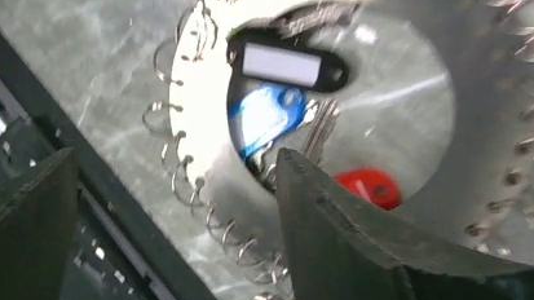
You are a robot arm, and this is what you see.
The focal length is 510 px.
Query: Suppose the round grey metal disc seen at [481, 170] is dragged straight away from the blue tag seen at [268, 113]. Which way does it move in the camera's view, right or left?
Result: right
Query: Which direction, as seen by the camera, would carry the blue tag seen at [268, 113] toward the round grey metal disc rather than away from it: left or right?
Result: right
Query: If y counts upward from the bottom of the image, does max(y of the blue tag seen at [268, 113], y of the round grey metal disc) equal the y of the blue tag seen at [268, 113]?
Result: yes
